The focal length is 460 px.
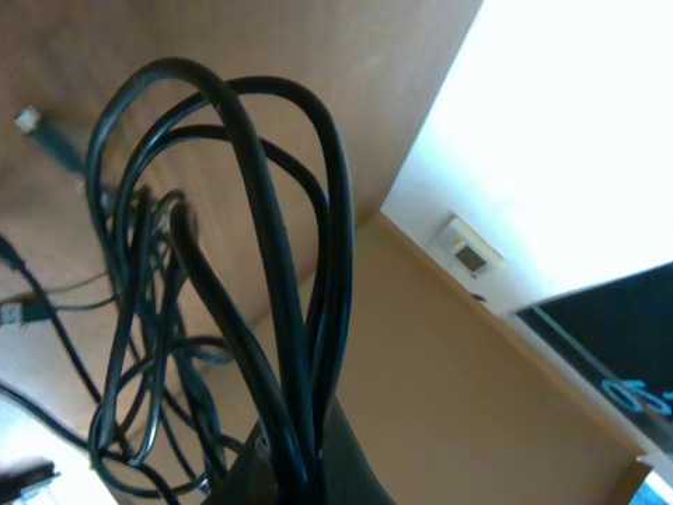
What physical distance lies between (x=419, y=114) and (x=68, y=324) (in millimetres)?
547

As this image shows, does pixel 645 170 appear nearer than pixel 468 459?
Yes

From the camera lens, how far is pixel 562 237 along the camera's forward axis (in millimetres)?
706

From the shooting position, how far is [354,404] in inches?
37.42

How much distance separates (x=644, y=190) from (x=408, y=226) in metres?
0.561

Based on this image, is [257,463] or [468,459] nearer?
[257,463]

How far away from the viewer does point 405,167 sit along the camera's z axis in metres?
0.893

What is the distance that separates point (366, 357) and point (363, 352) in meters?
0.011

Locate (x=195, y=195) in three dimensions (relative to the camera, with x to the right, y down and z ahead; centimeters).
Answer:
(-10.4, -4.2, 33.3)

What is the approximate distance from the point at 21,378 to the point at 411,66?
463 mm

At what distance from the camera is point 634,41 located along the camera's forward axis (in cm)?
43.2

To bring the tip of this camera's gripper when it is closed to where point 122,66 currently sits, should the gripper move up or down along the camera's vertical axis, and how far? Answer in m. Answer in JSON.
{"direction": "up", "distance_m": 0.115}

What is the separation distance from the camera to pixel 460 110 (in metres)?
0.665

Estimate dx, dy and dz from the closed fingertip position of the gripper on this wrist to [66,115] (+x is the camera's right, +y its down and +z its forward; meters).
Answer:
(-0.111, -0.093, 0.095)

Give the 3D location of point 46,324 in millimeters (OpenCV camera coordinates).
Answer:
(-200, 50, 303)

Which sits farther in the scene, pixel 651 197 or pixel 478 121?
pixel 478 121

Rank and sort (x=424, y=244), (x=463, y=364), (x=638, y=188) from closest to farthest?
1. (x=638, y=188)
2. (x=463, y=364)
3. (x=424, y=244)

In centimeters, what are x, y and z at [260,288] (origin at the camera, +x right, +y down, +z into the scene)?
(-12.0, 5.6, 71.1)

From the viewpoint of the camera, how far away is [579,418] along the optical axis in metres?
0.968

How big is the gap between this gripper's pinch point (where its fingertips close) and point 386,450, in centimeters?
90.9

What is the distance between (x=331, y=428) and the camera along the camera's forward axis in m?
0.076

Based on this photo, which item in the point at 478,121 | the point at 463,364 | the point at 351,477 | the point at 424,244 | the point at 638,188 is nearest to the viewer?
the point at 351,477

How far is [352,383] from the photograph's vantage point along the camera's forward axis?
0.967 meters

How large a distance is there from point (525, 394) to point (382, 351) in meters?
0.312

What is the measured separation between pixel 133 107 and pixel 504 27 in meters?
0.455

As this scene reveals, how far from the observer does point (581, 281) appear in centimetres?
74.8

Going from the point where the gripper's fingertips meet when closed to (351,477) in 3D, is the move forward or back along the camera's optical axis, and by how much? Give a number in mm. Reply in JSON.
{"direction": "back", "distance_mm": 34}
